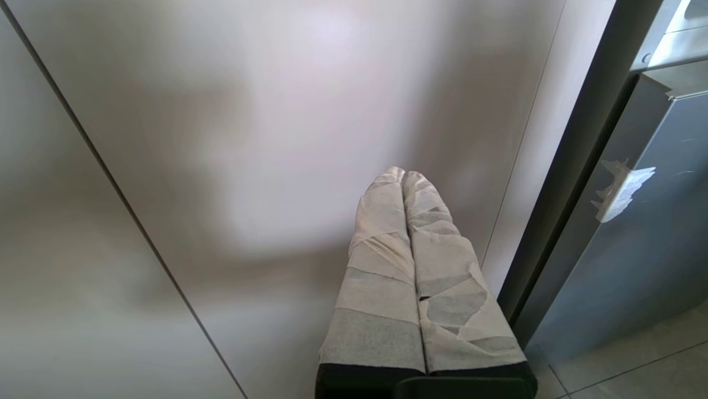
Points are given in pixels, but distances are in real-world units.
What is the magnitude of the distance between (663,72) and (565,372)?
0.805 metres

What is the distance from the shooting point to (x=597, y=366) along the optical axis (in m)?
0.984

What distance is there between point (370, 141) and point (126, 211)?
255 millimetres

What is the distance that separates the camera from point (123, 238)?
421 millimetres

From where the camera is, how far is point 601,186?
0.531 metres

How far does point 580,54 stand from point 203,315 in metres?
0.576

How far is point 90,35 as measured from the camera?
29.2 cm

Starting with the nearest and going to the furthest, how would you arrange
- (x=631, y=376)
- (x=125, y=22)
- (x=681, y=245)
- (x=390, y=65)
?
(x=125, y=22)
(x=390, y=65)
(x=681, y=245)
(x=631, y=376)

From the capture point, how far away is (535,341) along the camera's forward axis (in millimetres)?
809

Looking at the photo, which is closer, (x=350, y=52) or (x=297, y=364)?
(x=350, y=52)

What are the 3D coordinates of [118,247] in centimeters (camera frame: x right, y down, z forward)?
(-24.8, 5.1, 42.6)

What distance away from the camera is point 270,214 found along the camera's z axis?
46.2 centimetres

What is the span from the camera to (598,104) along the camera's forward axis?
505mm

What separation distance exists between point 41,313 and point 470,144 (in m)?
0.532

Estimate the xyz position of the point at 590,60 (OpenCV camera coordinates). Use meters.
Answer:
(0.275, -0.162, 0.458)

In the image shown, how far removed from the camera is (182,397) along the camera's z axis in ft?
2.298

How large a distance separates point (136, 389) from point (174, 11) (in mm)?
592

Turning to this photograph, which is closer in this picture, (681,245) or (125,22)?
(125,22)

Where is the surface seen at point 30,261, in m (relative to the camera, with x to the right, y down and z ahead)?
(-0.321, 0.062, 0.405)

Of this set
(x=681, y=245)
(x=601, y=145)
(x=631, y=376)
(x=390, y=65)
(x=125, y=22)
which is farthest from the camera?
(x=631, y=376)

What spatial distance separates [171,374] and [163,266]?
266 mm

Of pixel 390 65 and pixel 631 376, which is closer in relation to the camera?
pixel 390 65

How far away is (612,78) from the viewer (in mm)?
477
